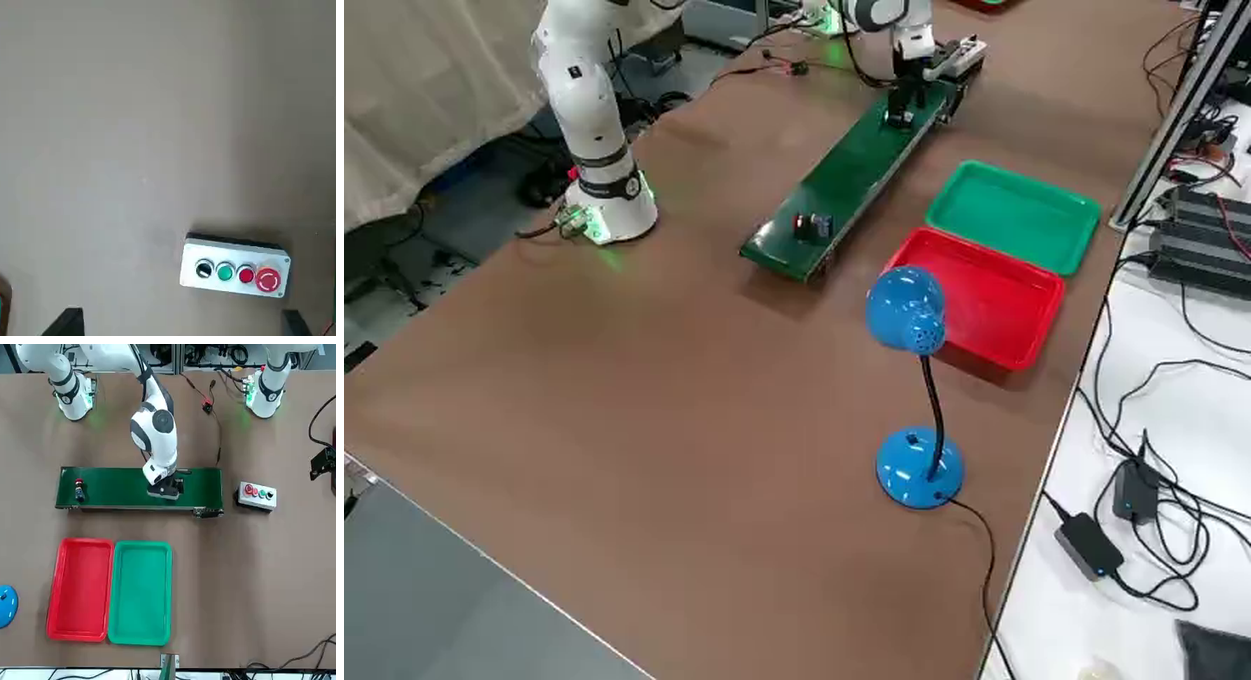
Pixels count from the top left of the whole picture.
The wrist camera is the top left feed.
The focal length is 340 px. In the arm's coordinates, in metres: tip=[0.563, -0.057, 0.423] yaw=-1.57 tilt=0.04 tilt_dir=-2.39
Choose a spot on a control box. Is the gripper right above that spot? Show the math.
Control box: at (236, 269)
Where the gripper would land: (195, 197)
Gap right in the image ≈ 0.064 m
Gap up in the image ≈ -0.106 m
Image right, in the arm's axes = (cos(yaw), sin(yaw)) = (cos(-1.57), sin(-1.57)) = (0.001, -1.000)
Image up, in the arm's axes = (-sin(yaw), cos(yaw)) = (1.000, 0.001)
Move = gap right * image right + gap up * image up = 0.064 * (0.001, -1.000) + (-0.106) * (1.000, 0.001) = (-0.106, -0.064) m
New position = tip + move = (0.563, -0.057) + (-0.106, -0.064) = (0.457, -0.121) m
Length of the move = sqrt((-0.106)^2 + (-0.064)^2) = 0.124 m
Lined up (within 0.02 m)? 0.124 >= 0.02, so no
